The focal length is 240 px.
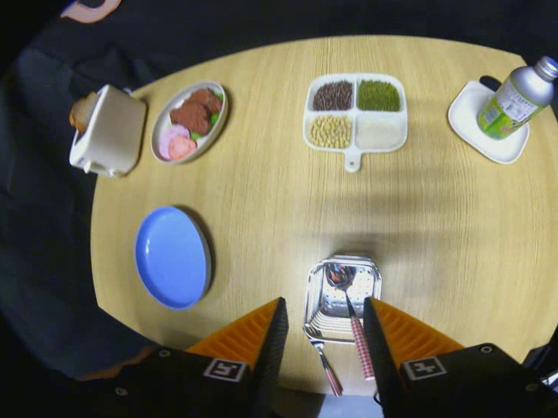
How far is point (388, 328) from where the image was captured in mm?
95

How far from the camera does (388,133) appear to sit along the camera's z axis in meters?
0.312

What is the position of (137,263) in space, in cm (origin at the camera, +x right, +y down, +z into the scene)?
(-29.9, 12.5, 43.5)

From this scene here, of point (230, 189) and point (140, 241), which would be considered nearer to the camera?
point (230, 189)

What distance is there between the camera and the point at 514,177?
232 mm

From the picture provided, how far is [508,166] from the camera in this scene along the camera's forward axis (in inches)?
9.37

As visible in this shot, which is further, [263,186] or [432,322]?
[263,186]

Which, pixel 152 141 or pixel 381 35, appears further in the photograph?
pixel 152 141

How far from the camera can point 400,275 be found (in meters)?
0.285

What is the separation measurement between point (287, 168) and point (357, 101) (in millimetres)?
165

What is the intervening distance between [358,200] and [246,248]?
0.188 metres

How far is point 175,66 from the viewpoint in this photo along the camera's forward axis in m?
0.673

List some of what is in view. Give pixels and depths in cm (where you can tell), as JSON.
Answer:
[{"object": "wire cutlery holder", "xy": [314, 286]}, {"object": "spoon", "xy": [351, 316]}, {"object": "bench", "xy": [453, 241], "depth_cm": 26.3}, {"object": "blue plate", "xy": [172, 257], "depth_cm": 42.5}, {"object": "fork", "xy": [320, 347], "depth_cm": 31.0}]

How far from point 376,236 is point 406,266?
0.206ft

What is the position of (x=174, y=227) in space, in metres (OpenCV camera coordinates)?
(-0.196, 0.038, 0.426)

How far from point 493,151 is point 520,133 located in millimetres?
76

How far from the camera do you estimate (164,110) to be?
48.4cm

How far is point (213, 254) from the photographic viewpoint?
1.308 feet
